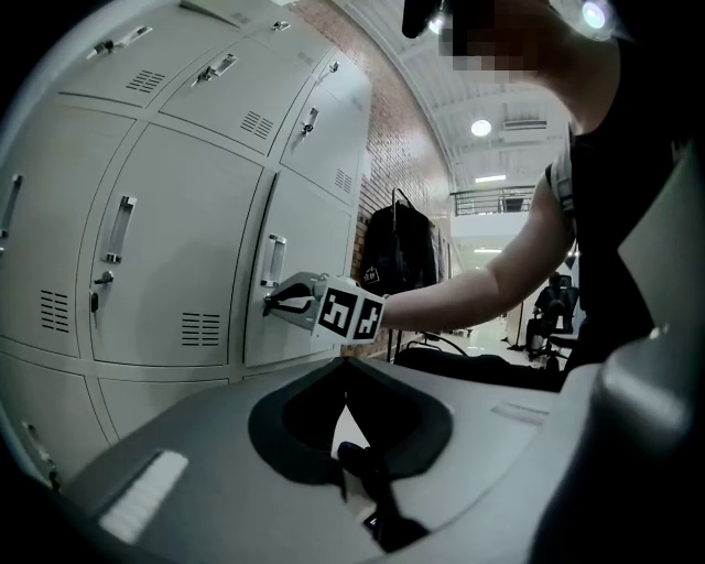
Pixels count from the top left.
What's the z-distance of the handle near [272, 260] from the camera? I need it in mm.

Roughly 342 millimetres.

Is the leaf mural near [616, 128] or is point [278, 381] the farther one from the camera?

Leaf mural not visible.

